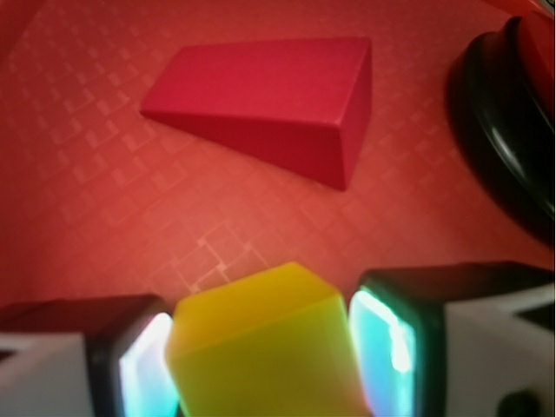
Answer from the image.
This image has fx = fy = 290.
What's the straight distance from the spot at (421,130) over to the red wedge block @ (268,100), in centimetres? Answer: 5.6
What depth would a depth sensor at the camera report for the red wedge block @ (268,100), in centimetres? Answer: 7.1
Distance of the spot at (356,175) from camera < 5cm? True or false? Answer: false
